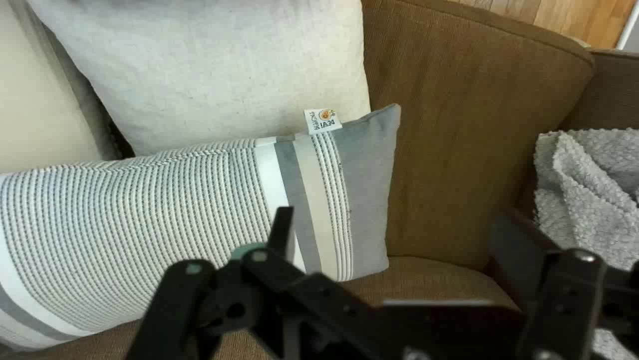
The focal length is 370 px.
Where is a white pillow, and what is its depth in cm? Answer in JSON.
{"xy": [207, 71], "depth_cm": 46.6}
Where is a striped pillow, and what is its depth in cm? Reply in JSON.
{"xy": [103, 220], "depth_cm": 45.3}
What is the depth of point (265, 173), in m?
0.454
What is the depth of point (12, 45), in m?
0.508
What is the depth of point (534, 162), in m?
0.778
